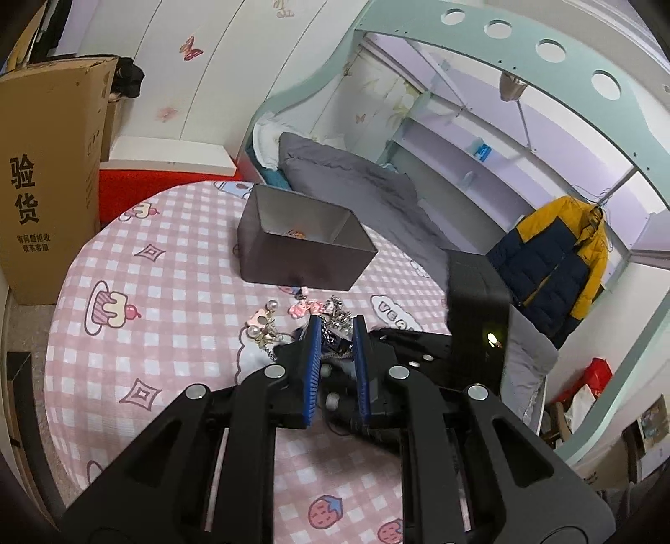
Of the spot at (483,386) and the spot at (427,81), the one nearer the lens is the spot at (483,386).
Looking through the camera, the spot at (414,240) is about one thousand one hundred fifty-four millimetres away.
The spot at (256,360) appears at a camera distance of one hundred ninety-three millimetres.
